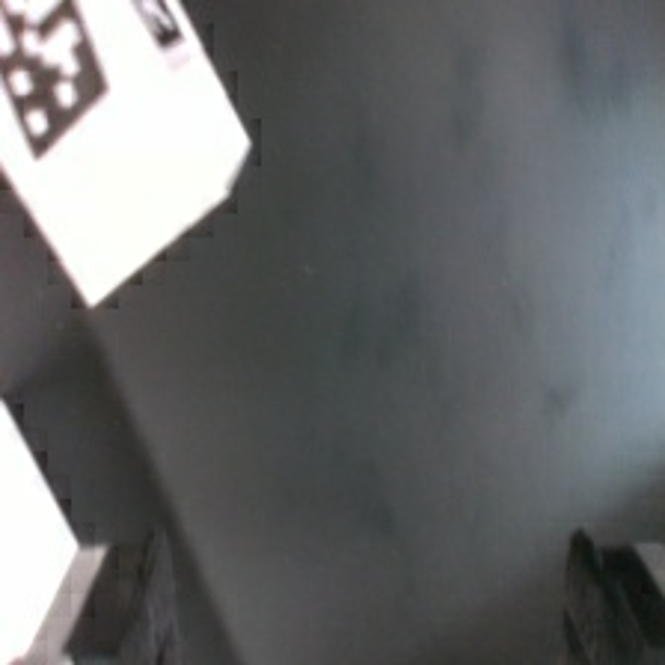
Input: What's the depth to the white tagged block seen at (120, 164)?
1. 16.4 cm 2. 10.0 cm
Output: 2
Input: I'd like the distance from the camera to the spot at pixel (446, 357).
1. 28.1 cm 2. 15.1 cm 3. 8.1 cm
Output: 2
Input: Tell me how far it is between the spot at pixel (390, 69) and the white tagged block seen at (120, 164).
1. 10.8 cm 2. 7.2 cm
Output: 2
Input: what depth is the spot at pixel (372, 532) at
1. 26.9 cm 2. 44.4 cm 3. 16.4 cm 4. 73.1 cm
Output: 3
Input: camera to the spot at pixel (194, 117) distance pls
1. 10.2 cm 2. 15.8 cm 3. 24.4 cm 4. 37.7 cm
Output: 1
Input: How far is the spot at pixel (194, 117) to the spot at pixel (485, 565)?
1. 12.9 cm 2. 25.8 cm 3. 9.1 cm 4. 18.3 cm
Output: 1
